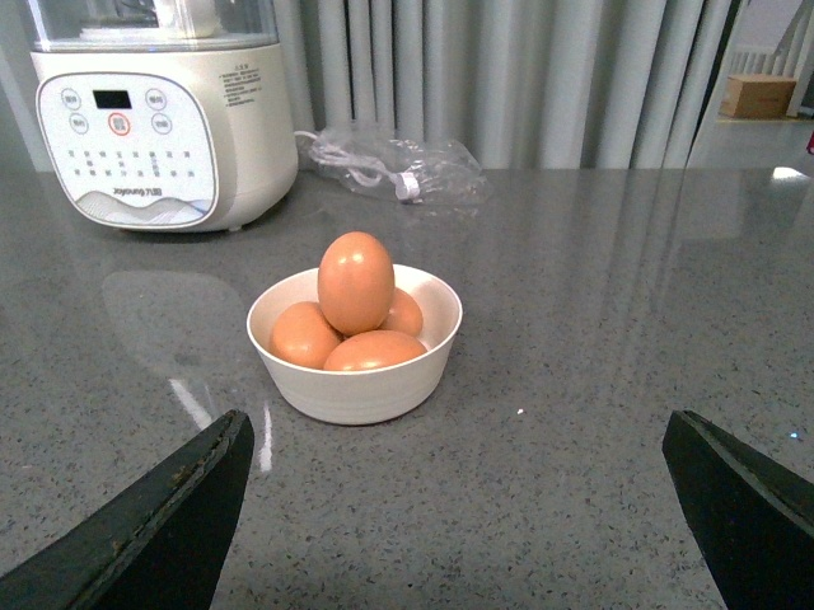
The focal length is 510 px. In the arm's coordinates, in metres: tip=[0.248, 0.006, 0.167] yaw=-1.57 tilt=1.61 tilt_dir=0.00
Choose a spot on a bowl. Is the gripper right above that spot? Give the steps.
Bowl: pixel (427, 370)
Where the gripper would land: below the picture
Gap right in the picture ≈ -0.001 m
Gap up in the picture ≈ 0.135 m
Picture right, in the arm's axes = (cos(yaw), sin(yaw)) = (cos(-1.57), sin(-1.57)) = (0.001, -1.000)
Picture up, in the arm's axes = (-sin(yaw), cos(yaw)) = (1.000, 0.001)
Move = gap right × picture right + gap up × picture up = -0.001 × (0.001, -1.000) + 0.135 × (1.000, 0.001) = (0.135, 0.001) m
Target = tip + move = (0.248, 0.006) + (0.135, 0.001) = (0.383, 0.007) m
Distance to move = √(0.135² + 0.001²) = 0.135 m
Lined up (within 0.02 m)? 0.135 ≥ 0.02, so no
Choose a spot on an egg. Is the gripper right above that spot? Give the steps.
Egg: pixel (356, 282)
Where the gripper would land: below the picture
Gap right in the picture ≈ -0.036 m
Gap up in the picture ≈ 0.159 m
Picture right, in the arm's axes = (cos(yaw), sin(yaw)) = (cos(-1.57), sin(-1.57)) = (0.001, -1.000)
Picture up, in the arm's axes = (-sin(yaw), cos(yaw)) = (1.000, 0.001)
Move = gap right × picture right + gap up × picture up = -0.036 × (0.001, -1.000) + 0.159 × (1.000, 0.001) = (0.159, 0.036) m
Target = tip + move = (0.248, 0.006) + (0.159, 0.036) = (0.407, 0.042) m
Distance to move = √(0.159² + 0.036²) = 0.163 m
Lined up (within 0.02 m)? 0.163 ≥ 0.02, so no
